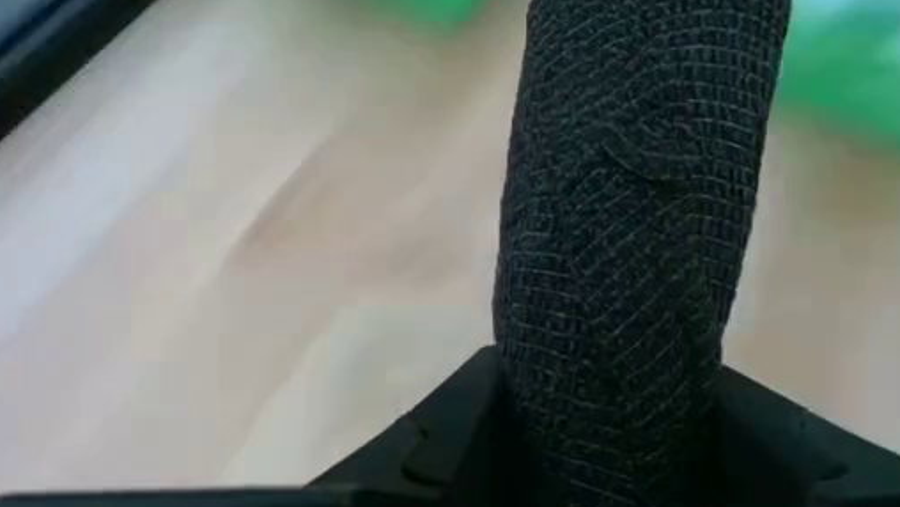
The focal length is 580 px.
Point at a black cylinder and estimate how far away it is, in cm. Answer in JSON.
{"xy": [643, 240], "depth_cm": 8.2}
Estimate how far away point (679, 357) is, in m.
0.081
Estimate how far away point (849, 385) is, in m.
0.216
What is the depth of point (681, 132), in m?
0.082
